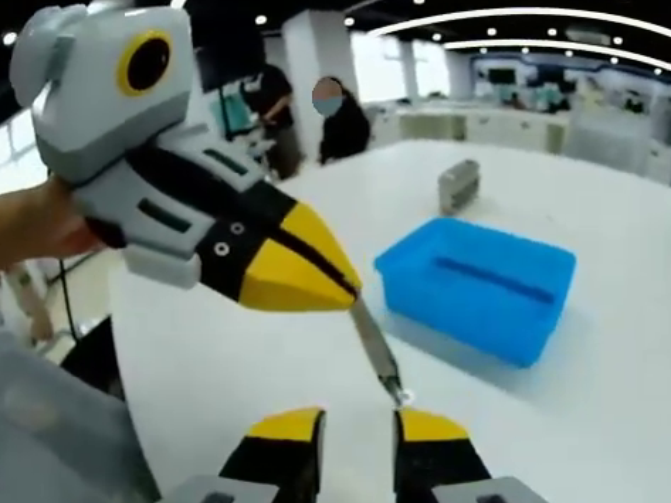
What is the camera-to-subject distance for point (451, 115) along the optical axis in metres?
2.582

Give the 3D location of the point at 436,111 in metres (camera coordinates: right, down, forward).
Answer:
(1.064, -1.535, 2.863)

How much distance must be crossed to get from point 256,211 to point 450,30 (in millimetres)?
5962

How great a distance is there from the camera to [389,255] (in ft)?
0.948

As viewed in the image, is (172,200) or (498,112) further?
(498,112)

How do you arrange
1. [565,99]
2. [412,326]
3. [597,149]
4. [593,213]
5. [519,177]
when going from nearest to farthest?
[412,326], [593,213], [519,177], [597,149], [565,99]

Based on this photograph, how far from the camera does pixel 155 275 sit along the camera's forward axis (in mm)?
103

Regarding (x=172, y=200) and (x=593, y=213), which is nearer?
(x=172, y=200)

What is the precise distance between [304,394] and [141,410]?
0.169 m

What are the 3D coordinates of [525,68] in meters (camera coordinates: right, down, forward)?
(3.082, -3.113, 3.549)

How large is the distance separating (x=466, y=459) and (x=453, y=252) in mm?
297

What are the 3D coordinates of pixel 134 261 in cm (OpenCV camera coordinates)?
(-8.0, 0.3, 9.9)

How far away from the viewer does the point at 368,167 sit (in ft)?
2.738

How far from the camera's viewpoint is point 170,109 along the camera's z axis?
11.3cm

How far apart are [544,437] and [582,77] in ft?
17.687

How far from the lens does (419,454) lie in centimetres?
6.6

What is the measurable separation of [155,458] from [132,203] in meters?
0.212

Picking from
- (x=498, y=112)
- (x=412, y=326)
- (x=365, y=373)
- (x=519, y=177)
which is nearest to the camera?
(x=365, y=373)

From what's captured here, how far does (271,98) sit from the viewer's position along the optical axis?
2086 mm

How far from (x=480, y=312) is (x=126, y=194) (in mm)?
236

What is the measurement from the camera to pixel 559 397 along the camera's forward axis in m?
0.159

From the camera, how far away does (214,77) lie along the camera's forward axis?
59.96 inches

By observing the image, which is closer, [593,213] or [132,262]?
[132,262]
